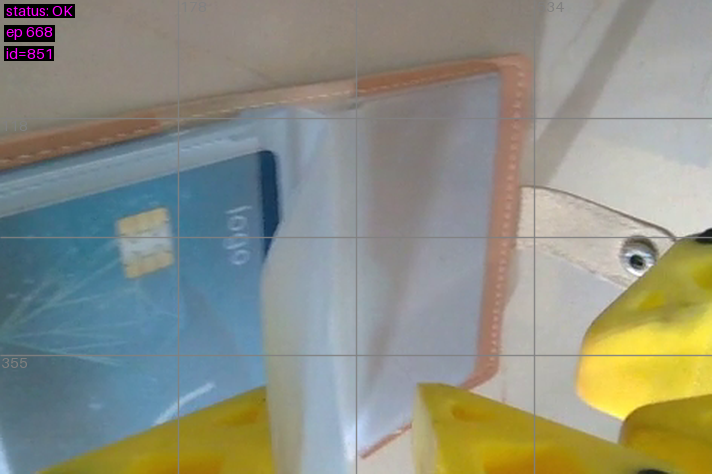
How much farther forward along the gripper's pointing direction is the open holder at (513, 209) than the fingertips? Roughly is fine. About 9 centimetres
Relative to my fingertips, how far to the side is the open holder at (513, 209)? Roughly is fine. 5 centimetres right
